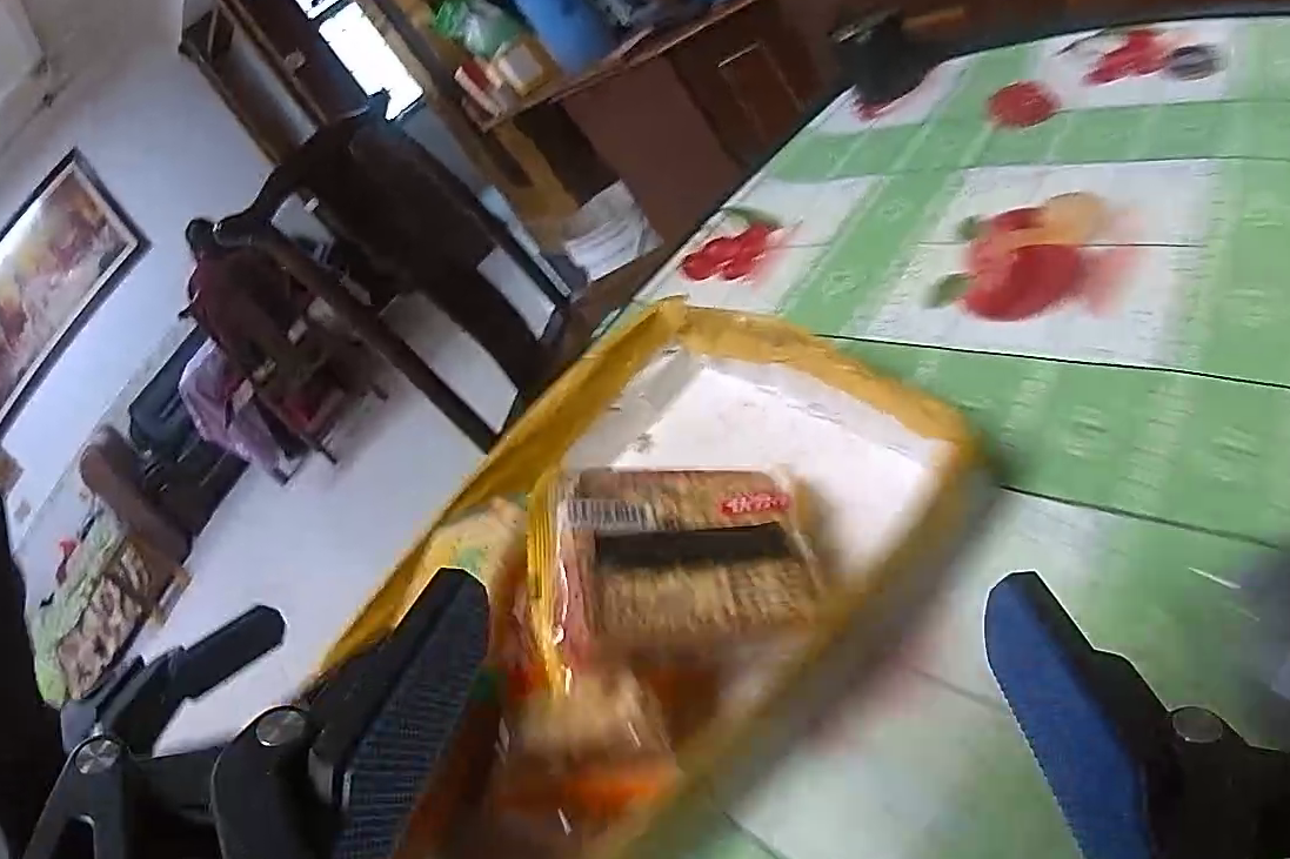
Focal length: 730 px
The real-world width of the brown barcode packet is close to 72 millimeters.
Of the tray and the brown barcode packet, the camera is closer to the brown barcode packet.
